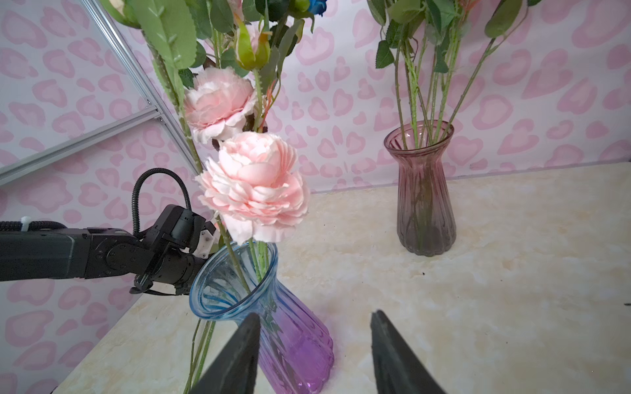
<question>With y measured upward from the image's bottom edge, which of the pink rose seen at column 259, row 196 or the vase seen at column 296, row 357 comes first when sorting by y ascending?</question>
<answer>the vase</answer>
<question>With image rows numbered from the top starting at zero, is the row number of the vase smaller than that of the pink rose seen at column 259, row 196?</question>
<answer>no</answer>
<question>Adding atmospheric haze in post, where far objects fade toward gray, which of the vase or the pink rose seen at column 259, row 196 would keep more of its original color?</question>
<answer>the pink rose</answer>
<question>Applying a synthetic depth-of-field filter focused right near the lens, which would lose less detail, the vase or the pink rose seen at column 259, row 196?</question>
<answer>the pink rose</answer>
